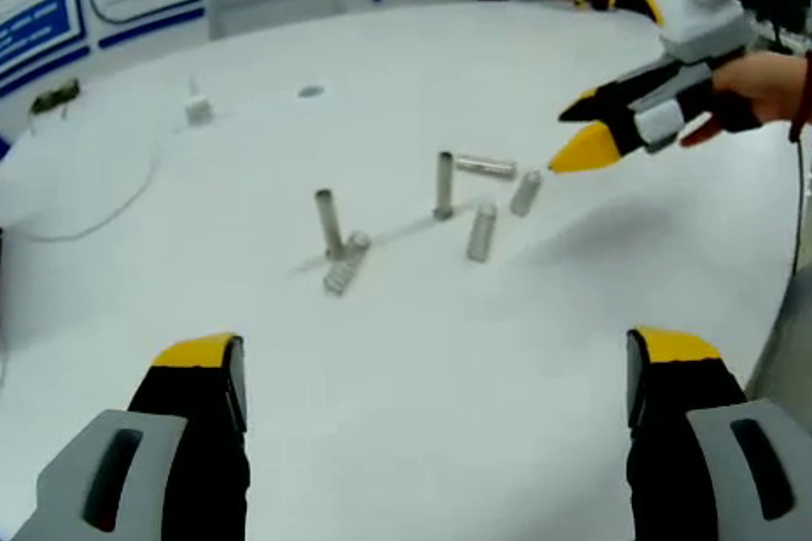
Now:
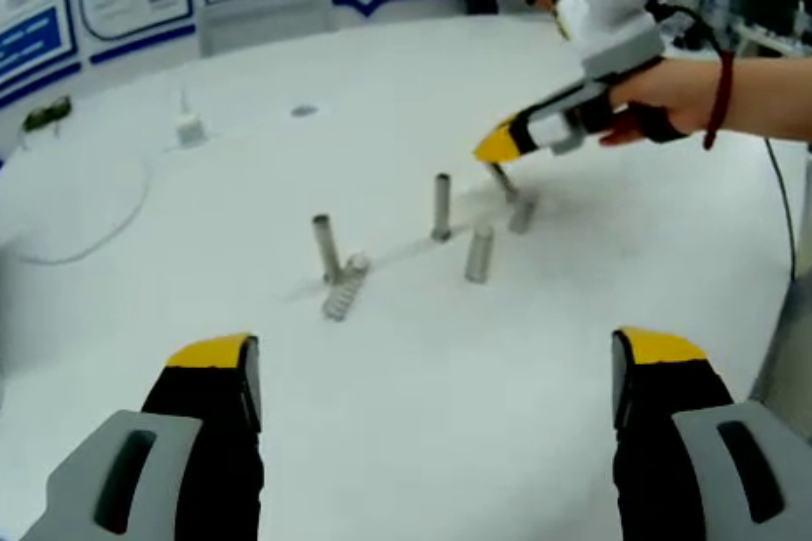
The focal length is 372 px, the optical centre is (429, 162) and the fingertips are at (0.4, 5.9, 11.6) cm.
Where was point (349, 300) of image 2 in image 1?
[350, 275]
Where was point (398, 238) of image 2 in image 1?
[400, 216]
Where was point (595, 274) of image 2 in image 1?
[598, 260]
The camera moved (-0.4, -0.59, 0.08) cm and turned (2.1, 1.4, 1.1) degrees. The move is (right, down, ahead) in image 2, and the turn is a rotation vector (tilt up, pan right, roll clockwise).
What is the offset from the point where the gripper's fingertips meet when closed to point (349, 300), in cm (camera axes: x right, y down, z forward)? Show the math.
In image 1: (350, 275)
Lens distortion: small
With the camera's turn undone = (350, 275) rotated by (-2.1, -1.4, -1.1) degrees = (342, 292)
Disparity in y = 292 − 300 = -8 px, too small to triangulate
Depth ≈ 24.4 cm
Right of the camera ≈ -5.6 cm
Down from the camera ≈ 9.6 cm
From the fingertips = (right, down, depth) − fingertips = (-5.6, 9.6, 24.4) − (0.4, 5.9, 11.6) = (-6.0, 3.7, 12.8) cm
Between the fingers? no
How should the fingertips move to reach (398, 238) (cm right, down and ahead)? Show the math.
In image 1: (400, 216)
Lens distortion: small
With the camera's turn undone = (400, 216) rotated by (-2.1, -1.4, -1.1) degrees = (392, 231)
Disparity in y = 231 − 238 = -7 px, too small to triangulate
Depth ≈ 30.2 cm
Right of the camera ≈ -2.6 cm
Down from the camera ≈ 6.3 cm
From the fingertips = (right, down, depth) − fingertips = (-2.6, 6.3, 30.2) − (0.4, 5.9, 11.6) = (-3.0, 0.4, 18.6) cm
Between the fingers? no
